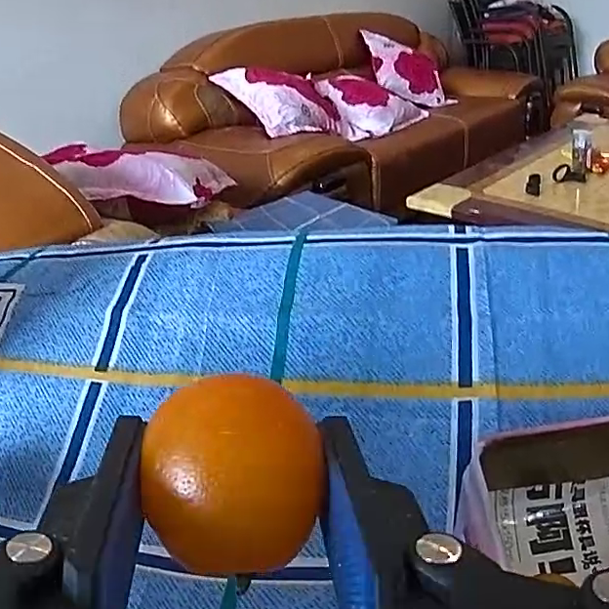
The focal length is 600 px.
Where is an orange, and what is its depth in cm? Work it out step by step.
Position in the image: (232, 475)
Edge pixels: (141, 476), (325, 476)
Size in the image = 325 - 141 = 184 px
Real size ≈ 3.3 cm
Depth = focal length × real size / size in the image = 600 × 3.3 / 184 = 10.8 cm
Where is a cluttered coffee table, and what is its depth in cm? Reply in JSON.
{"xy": [582, 182], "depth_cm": 136.7}
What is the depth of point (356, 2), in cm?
315.4
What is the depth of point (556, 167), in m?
1.496
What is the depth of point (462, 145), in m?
2.375
